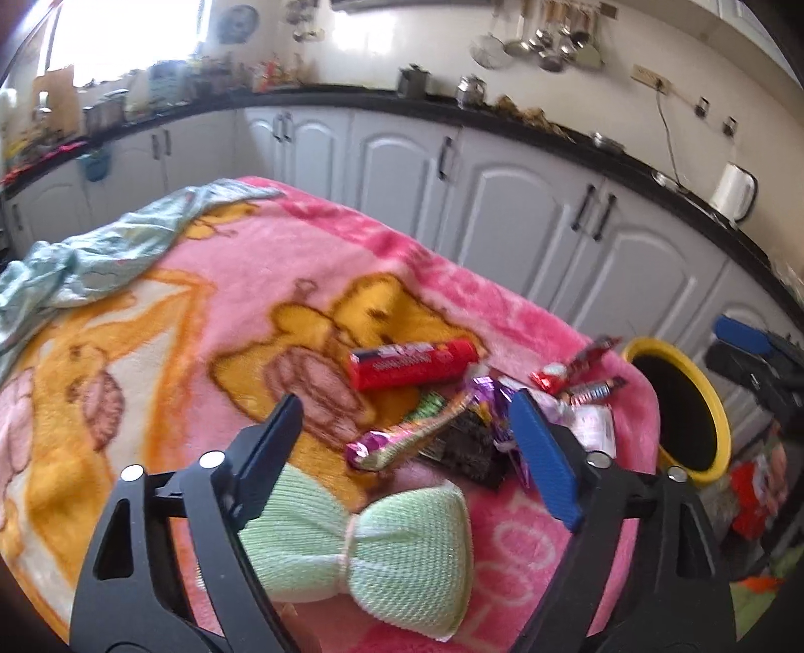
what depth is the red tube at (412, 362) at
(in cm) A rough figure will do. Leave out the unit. 21
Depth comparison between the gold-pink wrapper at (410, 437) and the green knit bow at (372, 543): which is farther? gold-pink wrapper
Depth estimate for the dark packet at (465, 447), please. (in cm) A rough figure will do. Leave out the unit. 18
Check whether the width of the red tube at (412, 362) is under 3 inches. yes
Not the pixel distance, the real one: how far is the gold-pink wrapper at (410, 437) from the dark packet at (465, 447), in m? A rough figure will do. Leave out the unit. 0.04
